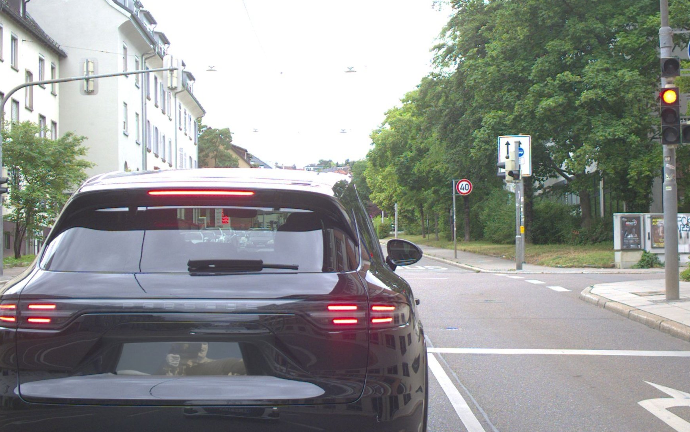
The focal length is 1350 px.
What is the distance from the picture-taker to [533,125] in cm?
4311

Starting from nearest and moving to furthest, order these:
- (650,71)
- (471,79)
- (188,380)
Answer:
1. (188,380)
2. (650,71)
3. (471,79)

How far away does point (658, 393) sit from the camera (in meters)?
11.1

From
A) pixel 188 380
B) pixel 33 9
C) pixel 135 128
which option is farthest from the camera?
pixel 135 128

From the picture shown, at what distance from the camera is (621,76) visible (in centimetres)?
4074

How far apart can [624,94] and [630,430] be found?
32108mm

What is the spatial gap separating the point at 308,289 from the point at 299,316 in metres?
0.13

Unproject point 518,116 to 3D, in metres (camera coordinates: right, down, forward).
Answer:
(5.61, -3.20, 43.71)

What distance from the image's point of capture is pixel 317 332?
17.6ft

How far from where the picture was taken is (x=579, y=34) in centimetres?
4240

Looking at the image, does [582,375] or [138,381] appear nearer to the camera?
[138,381]

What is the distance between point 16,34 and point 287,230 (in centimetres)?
5383

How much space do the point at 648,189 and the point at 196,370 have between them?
3699 centimetres

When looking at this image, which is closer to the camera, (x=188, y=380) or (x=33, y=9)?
(x=188, y=380)

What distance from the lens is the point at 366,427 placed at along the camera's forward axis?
5.39 m

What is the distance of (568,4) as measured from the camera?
42.3 metres

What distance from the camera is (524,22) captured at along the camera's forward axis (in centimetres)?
4401

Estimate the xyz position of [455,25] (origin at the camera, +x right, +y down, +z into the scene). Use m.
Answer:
(4.97, -8.51, 60.75)

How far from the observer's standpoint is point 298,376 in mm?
5396

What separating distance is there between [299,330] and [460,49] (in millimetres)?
48230

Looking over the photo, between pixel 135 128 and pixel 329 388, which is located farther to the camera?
pixel 135 128

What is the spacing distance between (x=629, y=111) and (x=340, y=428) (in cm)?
3994

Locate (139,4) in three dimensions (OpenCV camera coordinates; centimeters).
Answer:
(-1073, -1097, 7059)
